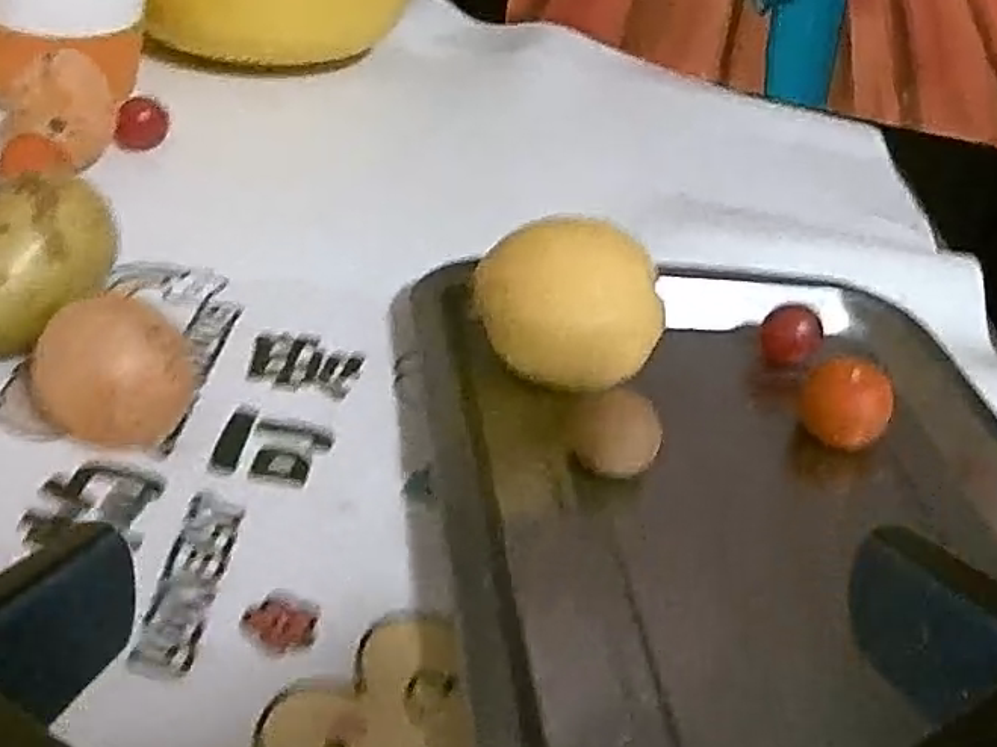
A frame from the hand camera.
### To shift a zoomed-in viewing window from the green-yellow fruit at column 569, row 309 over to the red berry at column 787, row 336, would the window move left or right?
right

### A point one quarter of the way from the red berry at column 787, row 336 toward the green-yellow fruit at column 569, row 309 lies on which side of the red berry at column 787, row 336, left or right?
left

